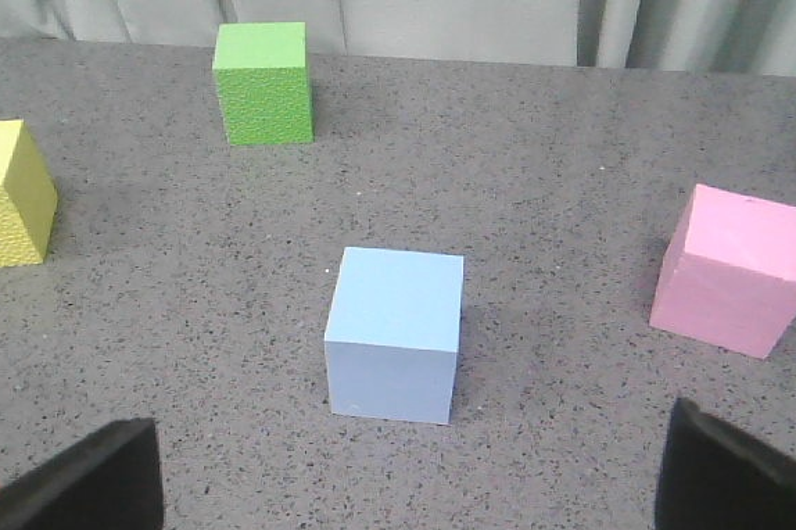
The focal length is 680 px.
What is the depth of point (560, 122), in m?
0.524
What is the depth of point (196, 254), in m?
0.421
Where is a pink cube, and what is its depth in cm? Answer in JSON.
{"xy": [738, 271], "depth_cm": 34.0}
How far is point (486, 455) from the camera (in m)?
0.332
